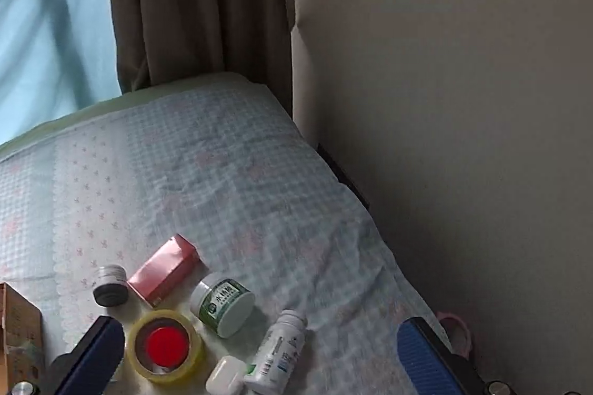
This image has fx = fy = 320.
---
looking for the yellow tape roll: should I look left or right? Left.
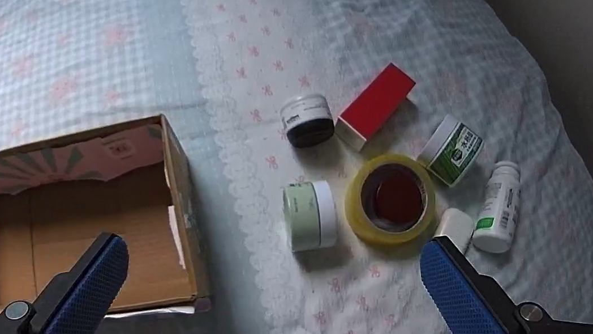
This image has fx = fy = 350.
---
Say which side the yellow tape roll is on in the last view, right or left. Right.
